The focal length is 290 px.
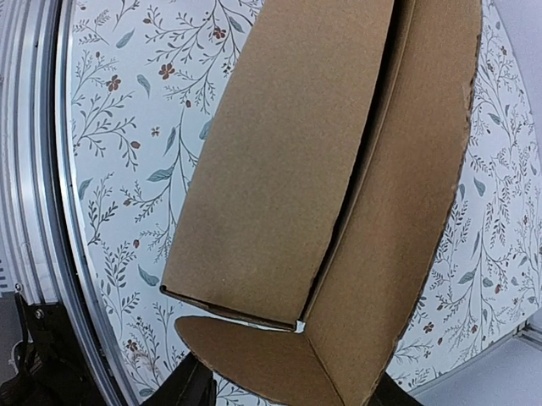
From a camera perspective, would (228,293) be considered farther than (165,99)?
No

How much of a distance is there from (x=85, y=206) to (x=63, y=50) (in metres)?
0.213

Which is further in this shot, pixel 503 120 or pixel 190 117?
pixel 503 120

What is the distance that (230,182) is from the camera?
10.9cm

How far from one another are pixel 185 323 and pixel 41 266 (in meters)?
0.298

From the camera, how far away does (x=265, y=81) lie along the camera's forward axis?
0.110 m

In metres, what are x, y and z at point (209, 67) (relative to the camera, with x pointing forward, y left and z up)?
(0.286, 0.068, 0.146)

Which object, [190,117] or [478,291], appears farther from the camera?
[478,291]

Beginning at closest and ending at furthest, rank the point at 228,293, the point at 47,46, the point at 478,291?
the point at 228,293
the point at 47,46
the point at 478,291

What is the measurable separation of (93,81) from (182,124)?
4.96 inches

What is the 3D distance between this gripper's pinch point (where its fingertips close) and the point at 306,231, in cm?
4.7

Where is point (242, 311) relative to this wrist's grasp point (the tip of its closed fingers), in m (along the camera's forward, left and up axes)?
(0.018, 0.013, 0.008)

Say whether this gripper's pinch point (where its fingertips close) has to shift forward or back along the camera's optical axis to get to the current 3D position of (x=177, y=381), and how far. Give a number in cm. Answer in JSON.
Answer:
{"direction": "back", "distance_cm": 2.8}

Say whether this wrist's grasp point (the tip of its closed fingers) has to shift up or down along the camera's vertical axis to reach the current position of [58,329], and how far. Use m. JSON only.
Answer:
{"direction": "down", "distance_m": 0.102}

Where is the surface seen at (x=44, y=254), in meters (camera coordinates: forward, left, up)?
(0.262, 0.267, -0.062)

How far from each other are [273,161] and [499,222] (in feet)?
1.372

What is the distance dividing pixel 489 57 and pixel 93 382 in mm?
755

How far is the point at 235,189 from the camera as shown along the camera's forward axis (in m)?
0.110

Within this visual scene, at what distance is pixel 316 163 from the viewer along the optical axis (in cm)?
11.2

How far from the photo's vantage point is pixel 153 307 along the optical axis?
0.926 ft

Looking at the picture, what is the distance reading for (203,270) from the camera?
0.109m

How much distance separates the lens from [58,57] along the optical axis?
0.894 feet

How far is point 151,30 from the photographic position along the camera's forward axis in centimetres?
27.5

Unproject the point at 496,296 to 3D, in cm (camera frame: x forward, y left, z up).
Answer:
(34.9, -35.9, -15.2)

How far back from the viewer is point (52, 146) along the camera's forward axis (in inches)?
10.80

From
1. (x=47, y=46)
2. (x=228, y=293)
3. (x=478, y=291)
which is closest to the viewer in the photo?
(x=228, y=293)

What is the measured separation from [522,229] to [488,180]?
0.128 meters
